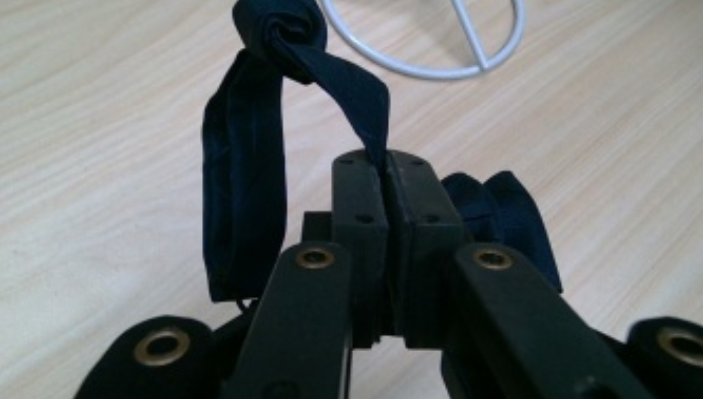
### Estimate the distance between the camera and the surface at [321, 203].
0.232 m

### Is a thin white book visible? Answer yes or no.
No

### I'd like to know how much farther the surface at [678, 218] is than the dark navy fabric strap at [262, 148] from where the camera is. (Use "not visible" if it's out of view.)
0.140 m

